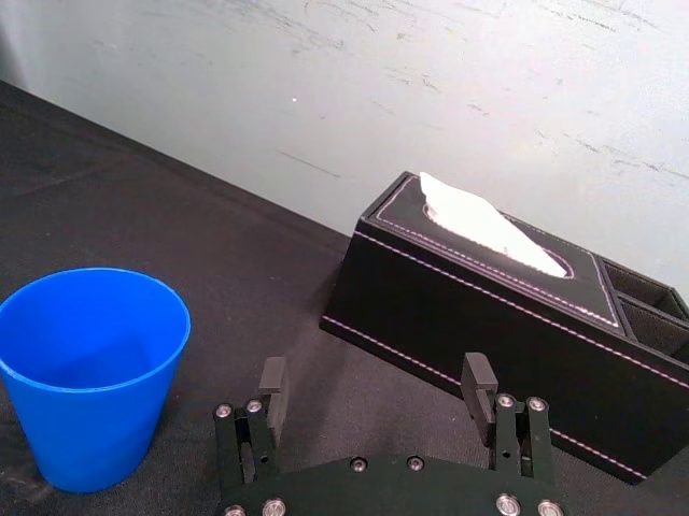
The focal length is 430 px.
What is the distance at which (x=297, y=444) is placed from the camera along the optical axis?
0.230 metres

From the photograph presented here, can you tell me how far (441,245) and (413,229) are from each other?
2.1cm

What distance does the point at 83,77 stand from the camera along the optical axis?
0.778m

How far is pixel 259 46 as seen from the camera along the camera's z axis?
2.106 feet

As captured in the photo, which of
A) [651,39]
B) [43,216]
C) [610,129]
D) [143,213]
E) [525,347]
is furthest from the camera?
[610,129]

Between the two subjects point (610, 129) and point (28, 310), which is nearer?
point (28, 310)

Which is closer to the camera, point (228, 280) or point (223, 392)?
point (223, 392)

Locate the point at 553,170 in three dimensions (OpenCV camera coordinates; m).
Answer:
(0.281, -0.129, 0.577)

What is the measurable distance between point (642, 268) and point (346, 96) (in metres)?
0.493

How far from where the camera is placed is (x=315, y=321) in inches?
12.49

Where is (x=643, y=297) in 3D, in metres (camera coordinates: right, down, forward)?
(0.235, 0.026, 0.336)

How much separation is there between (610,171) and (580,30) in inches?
7.06

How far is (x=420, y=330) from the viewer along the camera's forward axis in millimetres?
282

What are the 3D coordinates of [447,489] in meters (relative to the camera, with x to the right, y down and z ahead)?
(0.027, 0.061, 0.114)

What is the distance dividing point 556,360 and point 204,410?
208 mm

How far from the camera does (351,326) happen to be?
302 mm

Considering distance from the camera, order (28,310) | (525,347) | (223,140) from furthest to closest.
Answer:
(223,140) → (525,347) → (28,310)

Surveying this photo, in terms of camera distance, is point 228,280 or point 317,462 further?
point 228,280

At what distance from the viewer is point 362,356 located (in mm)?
301

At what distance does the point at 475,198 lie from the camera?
1.006 feet

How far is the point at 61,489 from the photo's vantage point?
0.178 m

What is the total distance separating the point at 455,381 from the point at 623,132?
1.445 feet

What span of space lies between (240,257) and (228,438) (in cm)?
22.2
